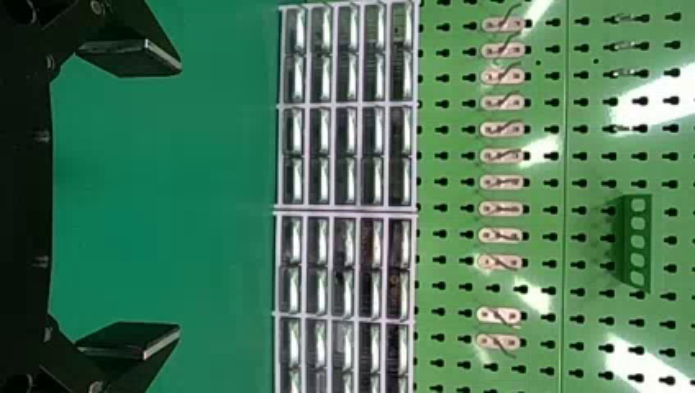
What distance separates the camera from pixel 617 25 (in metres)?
0.633

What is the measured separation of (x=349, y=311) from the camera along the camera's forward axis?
53.9 cm

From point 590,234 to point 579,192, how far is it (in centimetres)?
8.0

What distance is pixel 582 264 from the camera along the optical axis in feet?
2.117

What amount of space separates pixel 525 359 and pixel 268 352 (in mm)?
468

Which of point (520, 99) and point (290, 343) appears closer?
point (290, 343)

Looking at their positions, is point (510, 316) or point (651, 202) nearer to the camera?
point (651, 202)

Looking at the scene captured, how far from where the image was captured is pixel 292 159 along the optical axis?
21.88 inches

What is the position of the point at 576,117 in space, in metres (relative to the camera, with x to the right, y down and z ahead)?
(0.415, -0.152, 0.642)

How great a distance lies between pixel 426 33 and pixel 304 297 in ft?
1.765

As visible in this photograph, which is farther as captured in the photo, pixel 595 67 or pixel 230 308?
pixel 595 67

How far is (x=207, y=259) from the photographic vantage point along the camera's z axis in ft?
1.338

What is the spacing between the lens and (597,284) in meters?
0.635

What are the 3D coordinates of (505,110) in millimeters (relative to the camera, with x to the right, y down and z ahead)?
(292, -167, 659)

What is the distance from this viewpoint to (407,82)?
20.72 inches

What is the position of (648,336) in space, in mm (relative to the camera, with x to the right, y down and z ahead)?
(532, 244, 622)

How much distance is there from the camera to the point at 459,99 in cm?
67.1

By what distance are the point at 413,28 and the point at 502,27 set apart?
0.796 ft

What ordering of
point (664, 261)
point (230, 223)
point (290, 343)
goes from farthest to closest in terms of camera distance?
point (664, 261) > point (290, 343) > point (230, 223)

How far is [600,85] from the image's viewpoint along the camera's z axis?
25.04 inches

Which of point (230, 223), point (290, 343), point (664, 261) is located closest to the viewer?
point (230, 223)

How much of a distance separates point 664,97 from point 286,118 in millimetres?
664

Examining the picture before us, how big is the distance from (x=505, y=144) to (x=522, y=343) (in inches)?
14.76
